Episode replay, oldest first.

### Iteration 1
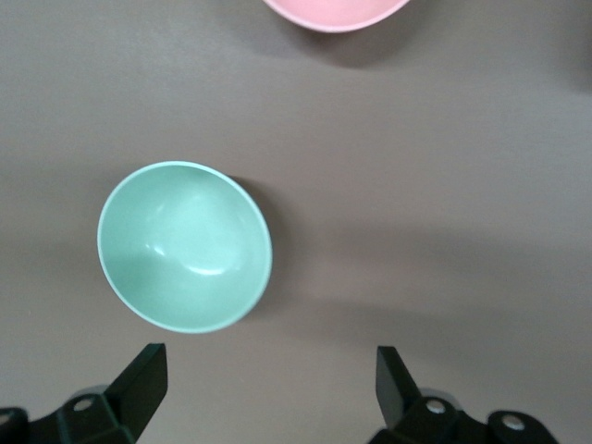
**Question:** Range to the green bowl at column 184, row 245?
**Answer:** Roughly 12.7 inches.

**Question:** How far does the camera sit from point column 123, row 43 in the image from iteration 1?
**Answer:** Somewhere near 11.5 inches.


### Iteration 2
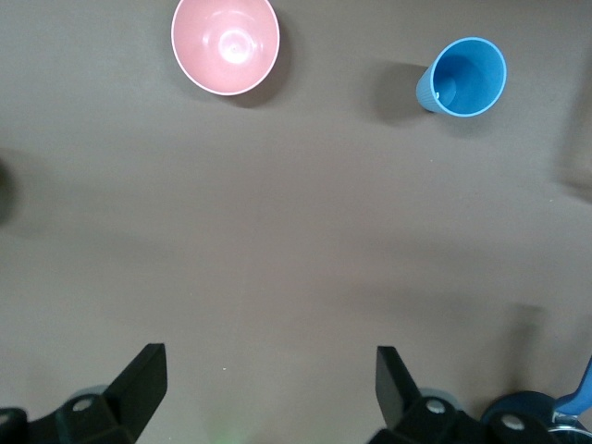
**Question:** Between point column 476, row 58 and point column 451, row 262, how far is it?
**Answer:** Around 11.2 inches.

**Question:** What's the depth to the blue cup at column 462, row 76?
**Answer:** Roughly 18.3 inches.

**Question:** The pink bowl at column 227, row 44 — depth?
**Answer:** It's about 19.2 inches away.


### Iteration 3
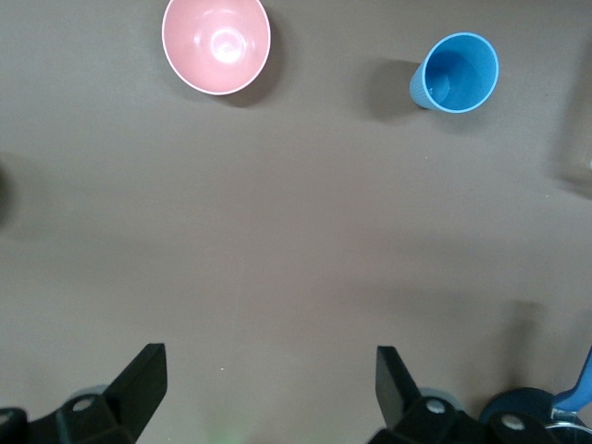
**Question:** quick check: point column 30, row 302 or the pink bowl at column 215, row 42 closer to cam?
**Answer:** I'd say the pink bowl at column 215, row 42.

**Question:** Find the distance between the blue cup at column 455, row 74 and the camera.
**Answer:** Approximately 18.3 inches.

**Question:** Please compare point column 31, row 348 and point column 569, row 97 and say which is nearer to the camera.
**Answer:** Point column 569, row 97, I think.

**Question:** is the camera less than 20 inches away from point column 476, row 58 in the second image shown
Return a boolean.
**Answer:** True

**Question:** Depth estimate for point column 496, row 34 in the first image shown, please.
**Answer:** 10.6 inches or so.

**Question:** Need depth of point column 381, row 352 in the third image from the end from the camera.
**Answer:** 5.5 inches or so.

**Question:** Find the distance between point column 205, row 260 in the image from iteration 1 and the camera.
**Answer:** The camera is 12.7 inches from point column 205, row 260 in the image from iteration 1.

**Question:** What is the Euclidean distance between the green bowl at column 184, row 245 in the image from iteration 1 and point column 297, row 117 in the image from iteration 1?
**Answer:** They're about 5.9 inches apart.

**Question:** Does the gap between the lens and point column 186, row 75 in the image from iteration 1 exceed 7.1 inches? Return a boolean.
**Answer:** True

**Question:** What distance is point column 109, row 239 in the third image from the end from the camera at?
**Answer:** I'd estimate 11.1 inches.

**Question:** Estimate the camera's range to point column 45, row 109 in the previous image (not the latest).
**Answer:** It's about 20.5 inches away.

